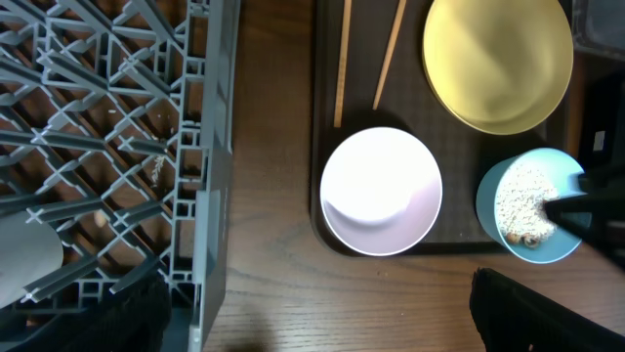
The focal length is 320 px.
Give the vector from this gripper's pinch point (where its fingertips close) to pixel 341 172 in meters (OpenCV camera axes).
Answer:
(0.028, -0.038, 0.232)

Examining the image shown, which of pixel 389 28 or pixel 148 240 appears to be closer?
pixel 148 240

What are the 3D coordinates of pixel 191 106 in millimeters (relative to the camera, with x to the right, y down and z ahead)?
(-118, -68, 303)

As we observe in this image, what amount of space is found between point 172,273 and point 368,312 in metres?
0.21

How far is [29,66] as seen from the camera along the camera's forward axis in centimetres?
27.6

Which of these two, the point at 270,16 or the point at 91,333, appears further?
the point at 270,16

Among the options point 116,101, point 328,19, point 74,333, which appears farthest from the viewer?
point 328,19

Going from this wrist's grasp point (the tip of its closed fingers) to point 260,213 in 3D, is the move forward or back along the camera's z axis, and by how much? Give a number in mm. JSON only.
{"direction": "forward", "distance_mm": 230}

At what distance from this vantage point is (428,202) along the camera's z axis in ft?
1.01

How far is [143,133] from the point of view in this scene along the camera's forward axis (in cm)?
29.1

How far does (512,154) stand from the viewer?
37.0cm

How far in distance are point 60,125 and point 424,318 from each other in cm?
41.3

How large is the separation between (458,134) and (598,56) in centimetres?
21.4

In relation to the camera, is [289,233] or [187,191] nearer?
[187,191]

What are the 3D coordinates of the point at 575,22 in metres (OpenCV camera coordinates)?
(0.311, -0.183, 0.375)

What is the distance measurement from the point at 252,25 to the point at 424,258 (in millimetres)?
310

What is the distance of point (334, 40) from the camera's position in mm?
330

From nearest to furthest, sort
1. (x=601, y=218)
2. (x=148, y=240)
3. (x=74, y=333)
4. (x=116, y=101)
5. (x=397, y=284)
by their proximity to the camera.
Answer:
(x=74, y=333)
(x=601, y=218)
(x=116, y=101)
(x=148, y=240)
(x=397, y=284)

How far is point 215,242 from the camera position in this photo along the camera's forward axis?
0.25 metres

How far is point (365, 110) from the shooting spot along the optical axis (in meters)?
0.34

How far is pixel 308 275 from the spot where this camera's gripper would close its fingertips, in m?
0.25

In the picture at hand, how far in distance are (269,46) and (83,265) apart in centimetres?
26.0

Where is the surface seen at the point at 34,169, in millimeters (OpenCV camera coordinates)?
(-257, -7, 287)

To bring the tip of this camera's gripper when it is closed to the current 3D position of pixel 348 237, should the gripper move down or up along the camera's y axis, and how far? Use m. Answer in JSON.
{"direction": "down", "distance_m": 0.024}

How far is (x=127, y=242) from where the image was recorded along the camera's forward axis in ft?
0.94

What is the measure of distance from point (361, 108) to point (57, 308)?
34.6 centimetres

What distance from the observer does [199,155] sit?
307 mm
